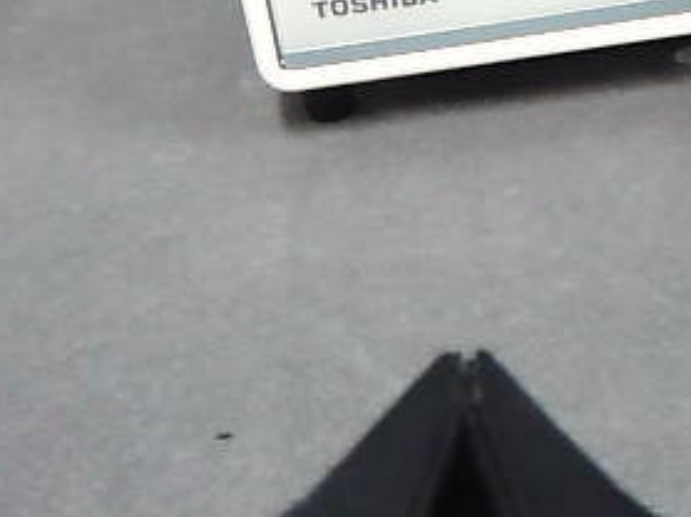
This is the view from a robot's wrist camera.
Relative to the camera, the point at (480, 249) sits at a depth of 13.6 inches.
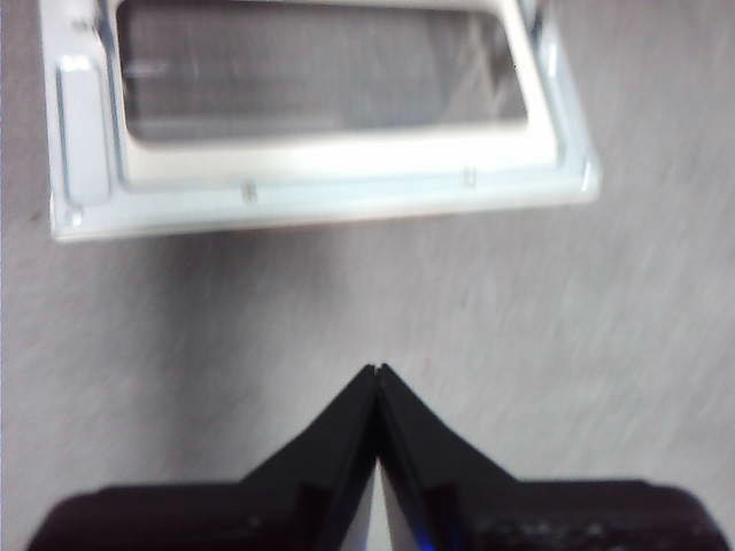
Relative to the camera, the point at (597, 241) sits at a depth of 14.4 inches.
